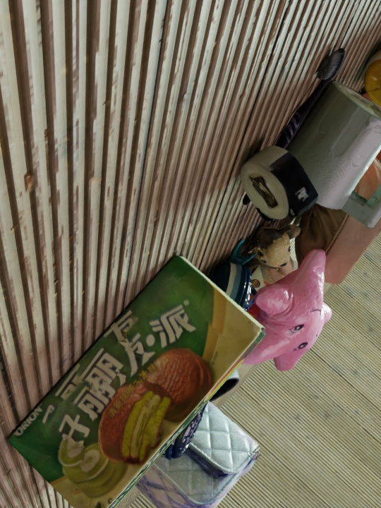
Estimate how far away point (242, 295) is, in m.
0.703
